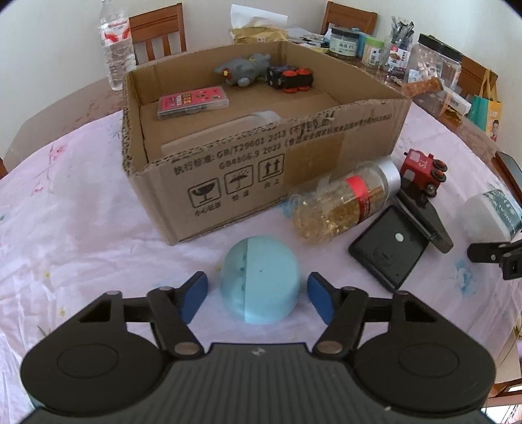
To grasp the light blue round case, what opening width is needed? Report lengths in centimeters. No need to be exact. 5
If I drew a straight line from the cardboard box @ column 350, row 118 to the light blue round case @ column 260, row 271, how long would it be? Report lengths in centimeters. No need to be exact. 13
